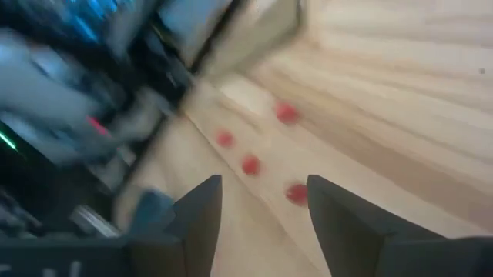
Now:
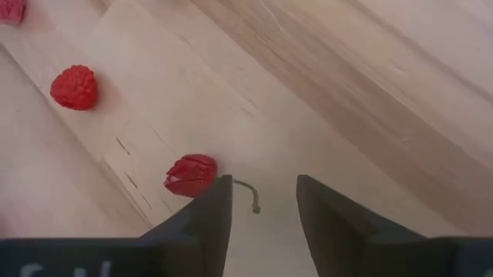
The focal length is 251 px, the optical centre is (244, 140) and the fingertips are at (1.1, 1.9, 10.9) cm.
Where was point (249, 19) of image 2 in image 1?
[324, 129]
